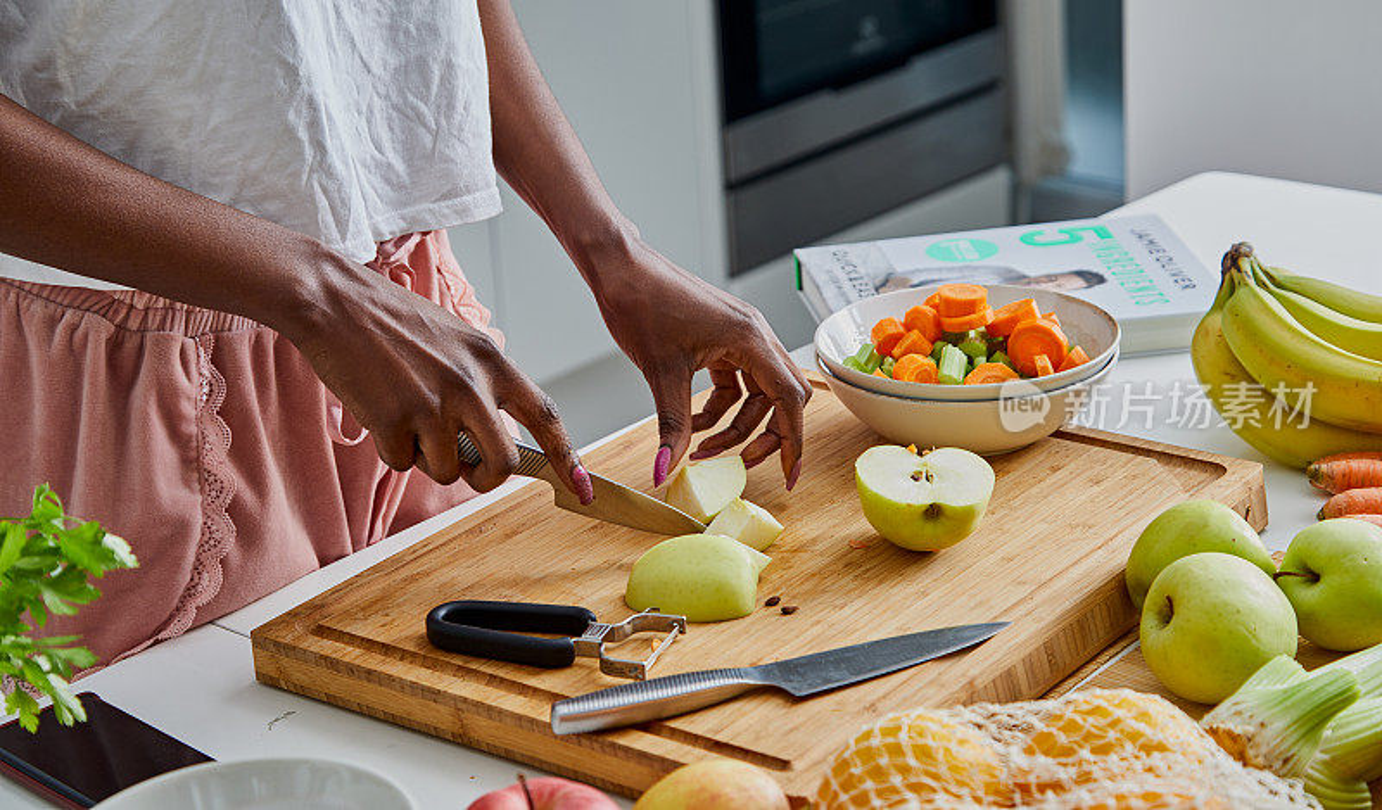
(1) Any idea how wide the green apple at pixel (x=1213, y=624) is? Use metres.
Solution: roughly 0.074 metres
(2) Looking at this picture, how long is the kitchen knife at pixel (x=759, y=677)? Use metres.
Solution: roughly 0.229 metres
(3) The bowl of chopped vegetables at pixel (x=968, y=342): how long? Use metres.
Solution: roughly 0.188 metres
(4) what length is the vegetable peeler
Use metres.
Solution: roughly 0.134 metres
